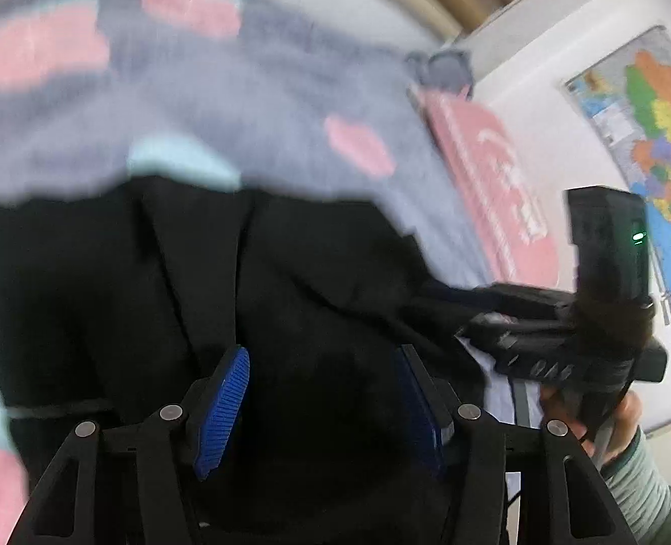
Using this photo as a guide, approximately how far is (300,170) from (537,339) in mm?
348

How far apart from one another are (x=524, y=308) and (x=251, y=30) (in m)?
0.652

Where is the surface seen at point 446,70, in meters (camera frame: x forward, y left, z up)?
(0.832, -0.375, 0.666)

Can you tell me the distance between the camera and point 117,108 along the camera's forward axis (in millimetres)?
249

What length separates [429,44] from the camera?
836 millimetres

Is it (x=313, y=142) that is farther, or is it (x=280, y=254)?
(x=313, y=142)

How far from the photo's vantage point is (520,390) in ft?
1.894

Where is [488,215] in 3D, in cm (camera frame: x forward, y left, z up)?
(71.6, -39.1, 14.3)

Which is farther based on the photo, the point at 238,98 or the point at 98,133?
the point at 238,98

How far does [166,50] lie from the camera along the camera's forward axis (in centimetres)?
32.0

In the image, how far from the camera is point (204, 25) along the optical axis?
0.389 meters

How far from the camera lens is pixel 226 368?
9.8 cm

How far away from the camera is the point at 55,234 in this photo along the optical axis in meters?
0.156

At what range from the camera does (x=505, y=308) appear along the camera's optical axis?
204 millimetres

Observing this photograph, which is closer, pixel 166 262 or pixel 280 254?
pixel 166 262

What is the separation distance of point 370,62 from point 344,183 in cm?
52.5

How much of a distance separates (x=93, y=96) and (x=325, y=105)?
400 millimetres
